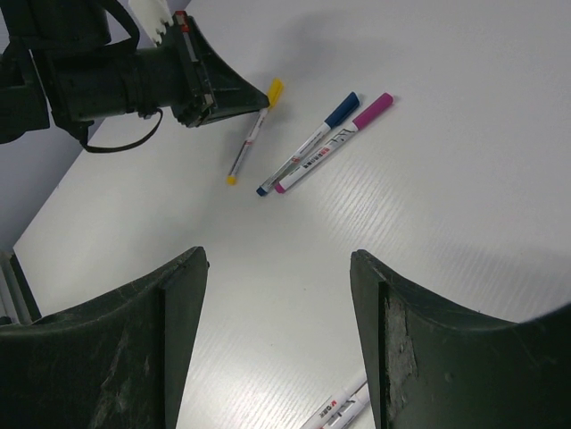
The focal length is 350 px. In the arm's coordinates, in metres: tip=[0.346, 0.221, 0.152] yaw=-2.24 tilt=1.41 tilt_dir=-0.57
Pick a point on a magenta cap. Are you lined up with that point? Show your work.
Magenta cap: at (384, 102)
Spot straight below the gripper: (384, 316)
Gap right in the image ≈ 0.027 m
Gap up in the image ≈ 0.191 m
Image right, in the arm's axes = (cos(yaw), sin(yaw)) = (cos(-2.24), sin(-2.24)) = (-0.620, -0.784)
Image up, in the arm's axes = (-sin(yaw), cos(yaw)) = (0.784, -0.620)
Move = gap right × image right + gap up × image up = 0.027 × (-0.620, -0.784) + 0.191 × (0.784, -0.620) = (0.133, -0.140) m
Target = tip + move = (0.346, 0.221) + (0.133, -0.140) = (0.479, 0.081) m
Distance to move = √(0.133² + (-0.140)²) = 0.193 m
Lined up (within 0.02 m)? 0.193 ≥ 0.02, so no
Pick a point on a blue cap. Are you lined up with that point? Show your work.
Blue cap: at (350, 105)
Spot straight below the gripper: (384, 316)
Gap right in the image ≈ -0.005 m
Gap up in the image ≈ 0.204 m
Image right, in the arm's axes = (cos(yaw), sin(yaw)) = (cos(-2.24), sin(-2.24)) = (-0.620, -0.784)
Image up, in the arm's axes = (-sin(yaw), cos(yaw)) = (0.784, -0.620)
Move = gap right × image right + gap up × image up = -0.005 × (-0.620, -0.784) + 0.204 × (0.784, -0.620) = (0.163, -0.123) m
Target = tip + move = (0.346, 0.221) + (0.163, -0.123) = (0.509, 0.098) m
Distance to move = √(0.163² + (-0.123)²) = 0.204 m
Lined up (within 0.02 m)? 0.204 ≥ 0.02, so no
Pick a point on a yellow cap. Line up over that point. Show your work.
Yellow cap: at (274, 91)
Spot straight below the gripper: (384, 316)
Gap right in the image ≈ -0.100 m
Gap up in the image ≈ 0.276 m
Image right, in the arm's axes = (cos(yaw), sin(yaw)) = (cos(-2.24), sin(-2.24)) = (-0.620, -0.784)
Image up, in the arm's axes = (-sin(yaw), cos(yaw)) = (0.784, -0.620)
Move = gap right × image right + gap up × image up = -0.100 × (-0.620, -0.784) + 0.276 × (0.784, -0.620) = (0.278, -0.093) m
Target = tip + move = (0.346, 0.221) + (0.278, -0.093) = (0.624, 0.128) m
Distance to move = √(0.278² + (-0.093)²) = 0.293 m
Lined up before moving (within 0.02 m)? 0.293 ≥ 0.02, so no
